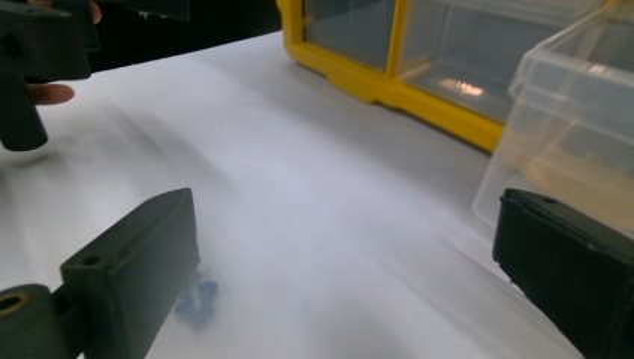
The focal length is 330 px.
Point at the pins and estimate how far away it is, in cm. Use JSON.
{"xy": [196, 295], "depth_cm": 14.9}
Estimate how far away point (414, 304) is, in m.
0.147
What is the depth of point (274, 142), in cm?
24.2
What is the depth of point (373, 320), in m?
0.141
